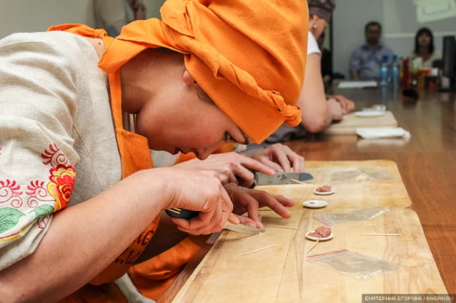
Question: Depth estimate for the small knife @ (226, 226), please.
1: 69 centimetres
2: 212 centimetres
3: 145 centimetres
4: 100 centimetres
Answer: 3

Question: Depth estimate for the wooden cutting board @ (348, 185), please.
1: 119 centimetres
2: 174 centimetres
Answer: 2

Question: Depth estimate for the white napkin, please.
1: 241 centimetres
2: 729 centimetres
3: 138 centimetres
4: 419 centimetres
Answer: 1

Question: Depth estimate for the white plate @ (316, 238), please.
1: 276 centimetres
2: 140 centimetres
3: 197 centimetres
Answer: 2

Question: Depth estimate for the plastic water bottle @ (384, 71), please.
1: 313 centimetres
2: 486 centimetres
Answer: 2

